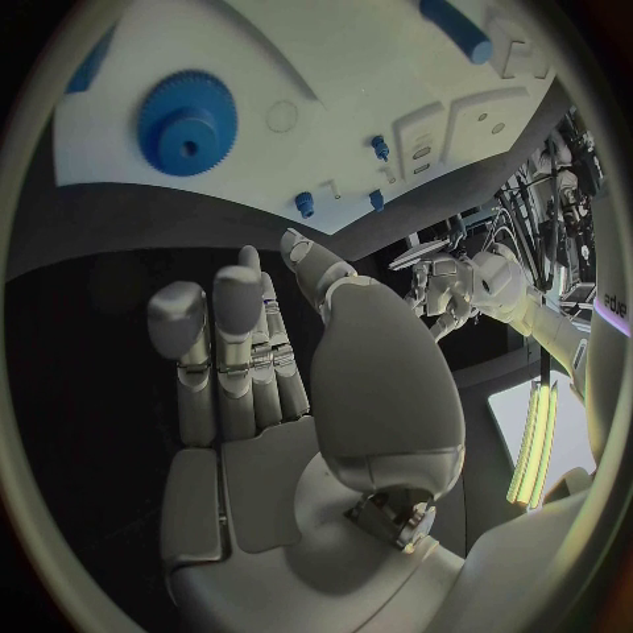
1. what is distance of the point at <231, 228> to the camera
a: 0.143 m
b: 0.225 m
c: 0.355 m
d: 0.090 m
b
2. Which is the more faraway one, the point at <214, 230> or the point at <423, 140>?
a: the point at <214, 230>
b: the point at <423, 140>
a
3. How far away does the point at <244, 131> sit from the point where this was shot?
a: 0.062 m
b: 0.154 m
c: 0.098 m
c
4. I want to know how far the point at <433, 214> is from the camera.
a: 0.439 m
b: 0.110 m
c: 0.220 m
a
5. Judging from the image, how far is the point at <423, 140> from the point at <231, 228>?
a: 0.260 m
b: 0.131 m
a
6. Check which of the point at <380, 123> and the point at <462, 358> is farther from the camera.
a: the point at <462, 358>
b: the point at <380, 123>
a
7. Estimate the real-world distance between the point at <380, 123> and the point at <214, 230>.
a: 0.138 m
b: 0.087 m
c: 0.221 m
c
